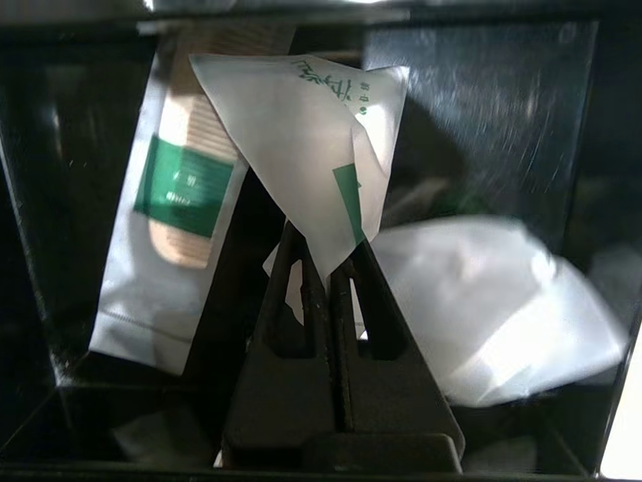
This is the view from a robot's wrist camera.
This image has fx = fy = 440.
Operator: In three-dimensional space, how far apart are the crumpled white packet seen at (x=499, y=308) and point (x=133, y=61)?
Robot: About 134 millimetres.
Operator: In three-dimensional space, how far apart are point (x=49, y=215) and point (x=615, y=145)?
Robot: About 184 millimetres.
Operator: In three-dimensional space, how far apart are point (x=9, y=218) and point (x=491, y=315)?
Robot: About 164 millimetres.
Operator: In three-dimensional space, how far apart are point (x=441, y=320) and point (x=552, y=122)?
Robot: About 69 millimetres.
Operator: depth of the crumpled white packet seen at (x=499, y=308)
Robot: About 127 millimetres.
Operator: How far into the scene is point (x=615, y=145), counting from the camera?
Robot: About 128 millimetres.
